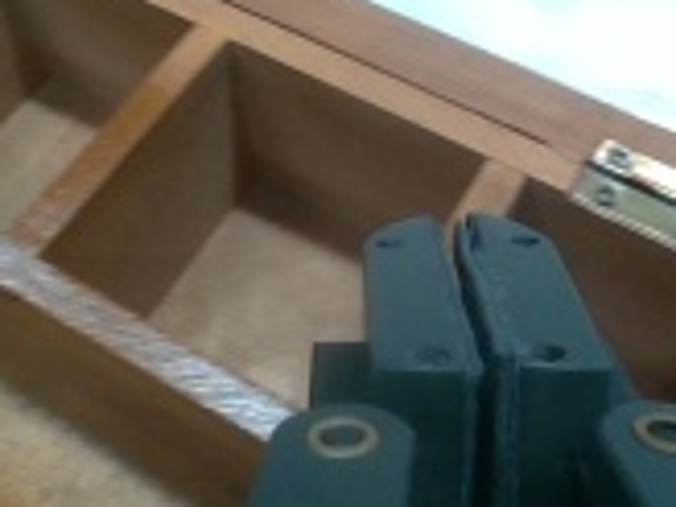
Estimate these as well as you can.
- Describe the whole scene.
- A brown wooden box with several compartments fills most of the view, and the compartment in the middle looks empty where it can be seen. Dark blue-green gripper jaws reach in from the bottom right, and a shiny metal hinge sits on the box's edge at the right. A bright, pale area shows in the top right corner.
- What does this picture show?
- It shows dark gripper jaws held over a wooden box that is split into compartments.
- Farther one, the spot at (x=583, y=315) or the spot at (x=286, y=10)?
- The spot at (x=286, y=10)
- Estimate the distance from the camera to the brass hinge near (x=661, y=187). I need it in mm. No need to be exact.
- Approximately 155mm
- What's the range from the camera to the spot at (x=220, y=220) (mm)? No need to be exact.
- Approximately 206mm
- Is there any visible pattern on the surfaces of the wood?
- Yes, one pale divider edge at the left has a rough, streaky texture.
